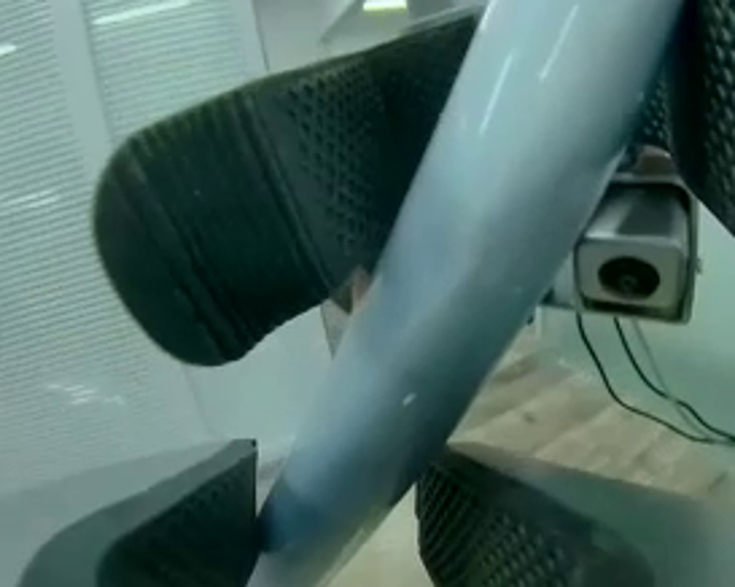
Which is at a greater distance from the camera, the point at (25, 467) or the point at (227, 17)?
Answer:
point at (25, 467)
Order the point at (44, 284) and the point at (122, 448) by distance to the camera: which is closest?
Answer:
point at (44, 284)
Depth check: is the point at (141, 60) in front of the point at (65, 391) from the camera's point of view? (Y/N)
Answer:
Y
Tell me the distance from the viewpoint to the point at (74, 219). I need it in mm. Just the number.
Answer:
911
